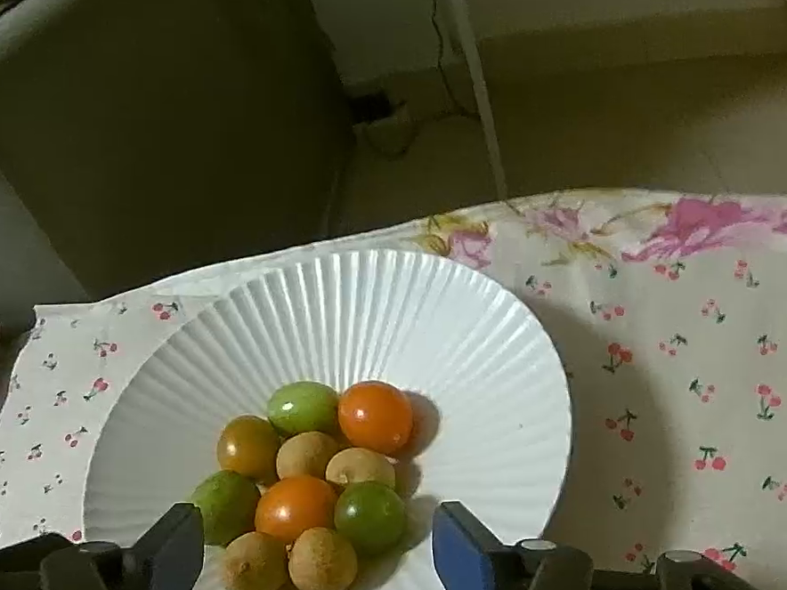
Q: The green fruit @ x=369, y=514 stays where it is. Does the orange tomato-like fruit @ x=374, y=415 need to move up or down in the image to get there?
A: Down.
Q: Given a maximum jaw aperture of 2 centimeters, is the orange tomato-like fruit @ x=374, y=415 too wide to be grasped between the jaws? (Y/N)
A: Y.
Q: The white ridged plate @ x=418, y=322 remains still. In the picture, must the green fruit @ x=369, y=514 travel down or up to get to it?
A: Up.
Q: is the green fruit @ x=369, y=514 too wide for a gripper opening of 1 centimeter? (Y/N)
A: Y.
